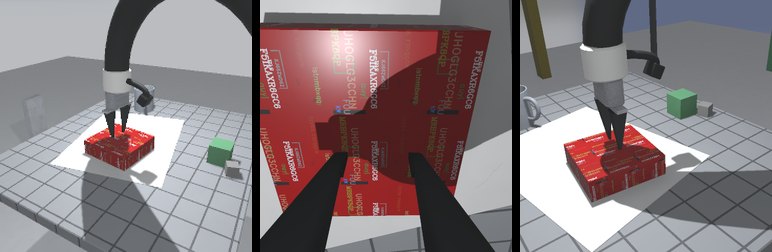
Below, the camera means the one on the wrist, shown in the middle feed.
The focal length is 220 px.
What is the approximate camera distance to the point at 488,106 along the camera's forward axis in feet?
0.580

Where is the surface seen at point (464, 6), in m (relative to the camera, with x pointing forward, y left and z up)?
(0.142, -0.052, 0.078)

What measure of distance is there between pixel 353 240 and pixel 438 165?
6.59 inches

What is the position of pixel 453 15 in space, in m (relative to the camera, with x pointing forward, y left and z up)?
(0.144, -0.045, 0.074)

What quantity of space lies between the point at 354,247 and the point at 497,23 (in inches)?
10.74

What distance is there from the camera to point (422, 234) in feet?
0.837

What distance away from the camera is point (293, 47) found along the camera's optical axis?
0.370ft

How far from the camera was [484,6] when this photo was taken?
14.2cm

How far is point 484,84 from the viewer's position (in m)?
0.168

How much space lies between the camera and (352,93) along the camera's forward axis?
0.125 metres

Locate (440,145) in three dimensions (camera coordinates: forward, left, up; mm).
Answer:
(144, -37, -13)

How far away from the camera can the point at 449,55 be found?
117 mm

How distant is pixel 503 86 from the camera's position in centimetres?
16.9

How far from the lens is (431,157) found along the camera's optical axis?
0.488ft
